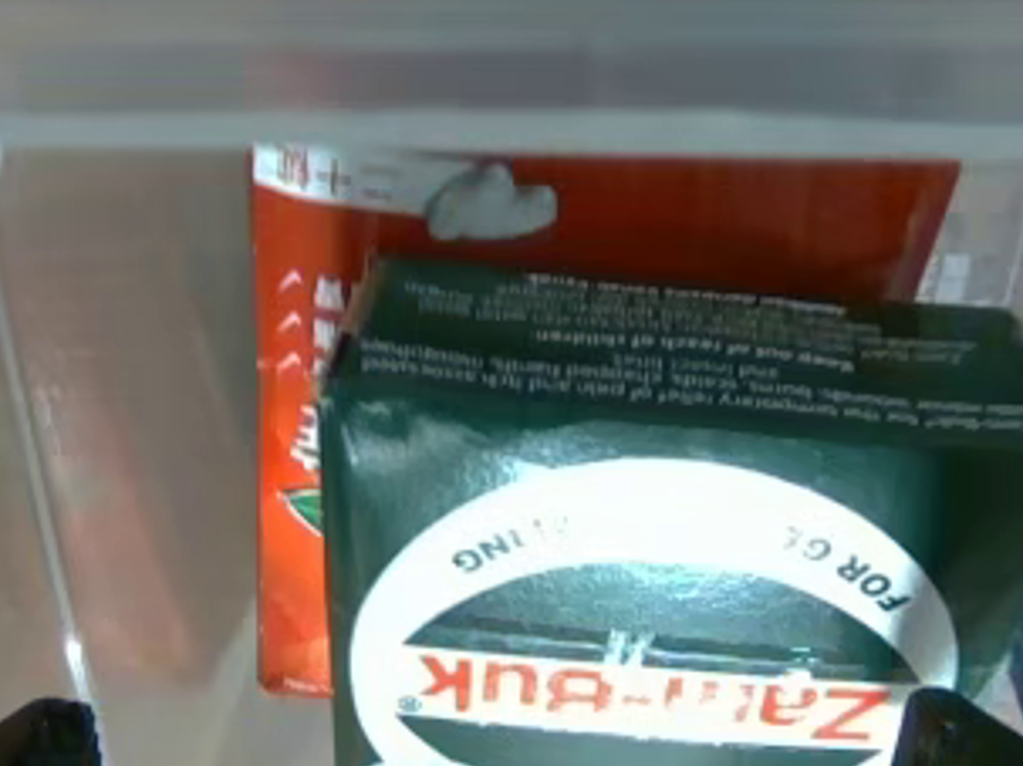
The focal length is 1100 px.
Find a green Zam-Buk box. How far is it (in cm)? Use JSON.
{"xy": [703, 501], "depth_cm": 9.8}
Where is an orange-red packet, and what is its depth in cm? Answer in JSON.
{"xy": [808, 227], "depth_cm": 11.3}
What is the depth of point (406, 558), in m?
0.10
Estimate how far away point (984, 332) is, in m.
0.11
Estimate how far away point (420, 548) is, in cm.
10.2
